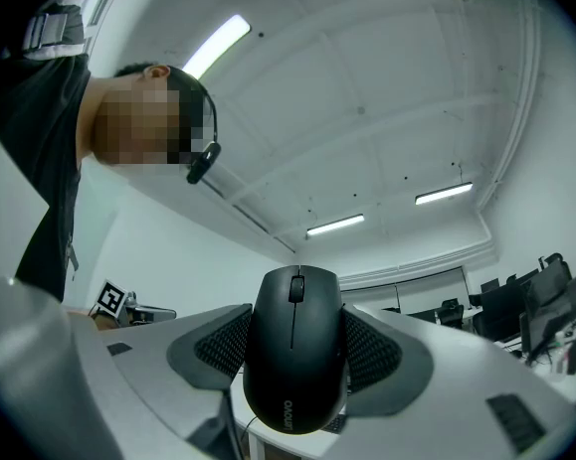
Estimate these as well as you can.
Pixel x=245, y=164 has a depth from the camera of 8.5 feet.
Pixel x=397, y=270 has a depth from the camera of 9.2 feet.
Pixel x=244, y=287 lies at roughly 9.1 feet from the camera.
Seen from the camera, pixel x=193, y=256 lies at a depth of 7.1 feet.
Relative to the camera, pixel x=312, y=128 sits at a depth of 6.4 feet.
